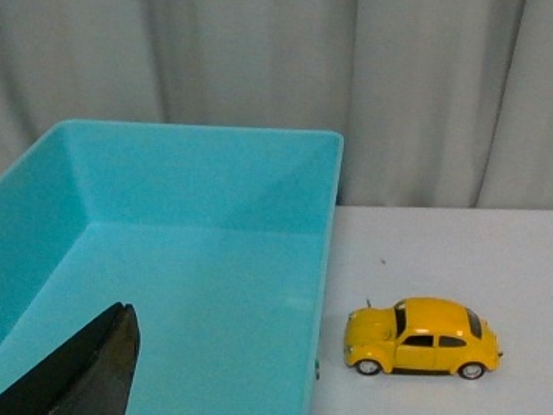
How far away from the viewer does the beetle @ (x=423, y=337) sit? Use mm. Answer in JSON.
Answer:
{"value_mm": 397}
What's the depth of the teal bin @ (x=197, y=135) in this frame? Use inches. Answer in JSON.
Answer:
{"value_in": 19.8}
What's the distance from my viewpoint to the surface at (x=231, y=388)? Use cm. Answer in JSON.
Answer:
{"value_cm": 41.1}
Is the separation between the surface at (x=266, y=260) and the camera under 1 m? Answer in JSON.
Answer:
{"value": true}
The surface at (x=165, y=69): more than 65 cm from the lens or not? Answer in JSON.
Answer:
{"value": false}
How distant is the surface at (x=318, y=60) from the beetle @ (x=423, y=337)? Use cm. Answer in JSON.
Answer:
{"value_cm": 23.7}
